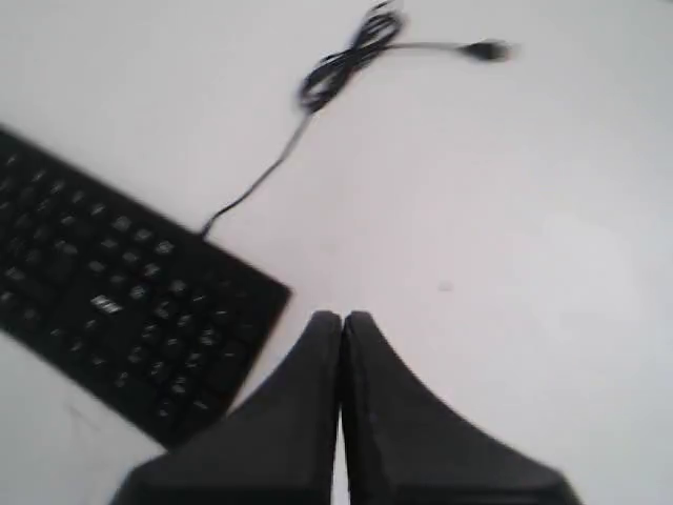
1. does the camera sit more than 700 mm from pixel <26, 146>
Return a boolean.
false
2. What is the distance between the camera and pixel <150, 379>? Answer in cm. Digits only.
35.4
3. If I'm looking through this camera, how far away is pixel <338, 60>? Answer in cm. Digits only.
41.8
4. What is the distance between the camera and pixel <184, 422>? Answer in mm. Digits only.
346
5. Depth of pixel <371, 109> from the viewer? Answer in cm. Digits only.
41.1
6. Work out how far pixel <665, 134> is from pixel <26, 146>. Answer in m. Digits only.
0.486
